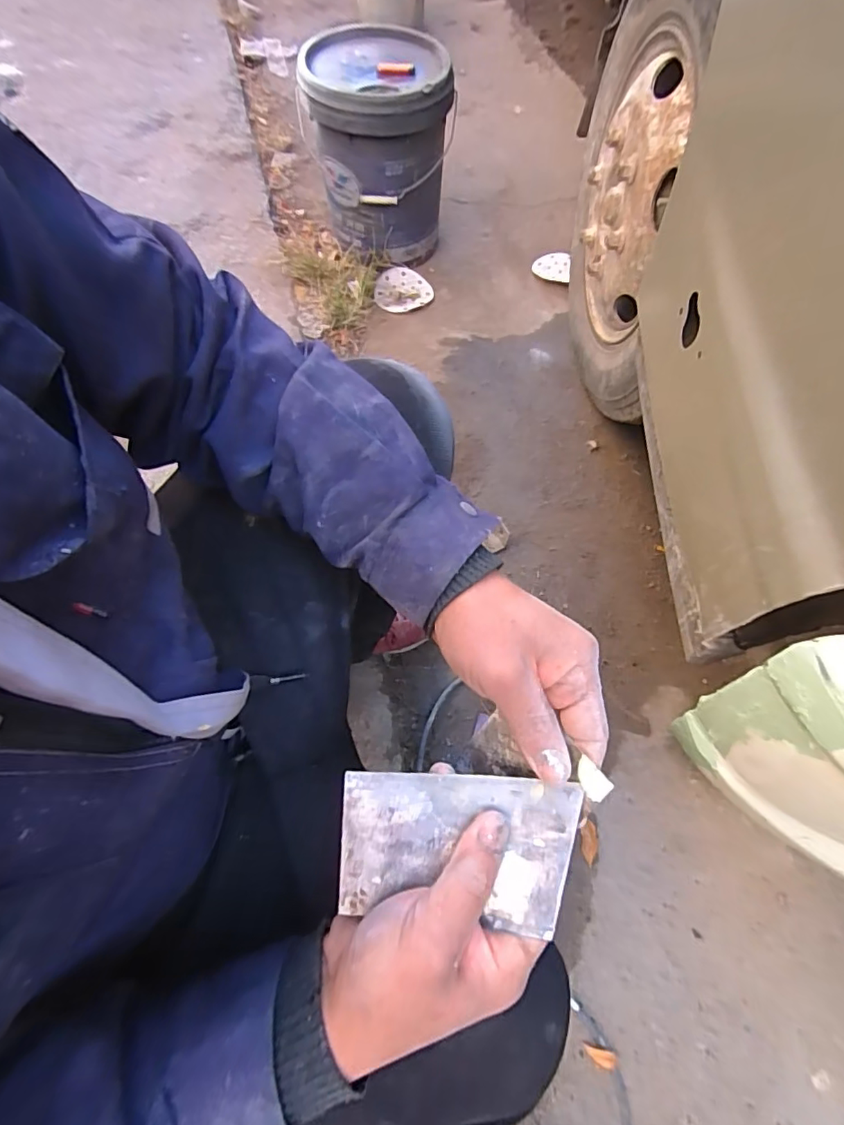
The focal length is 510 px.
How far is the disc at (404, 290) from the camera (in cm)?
126.2
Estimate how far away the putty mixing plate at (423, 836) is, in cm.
28.0
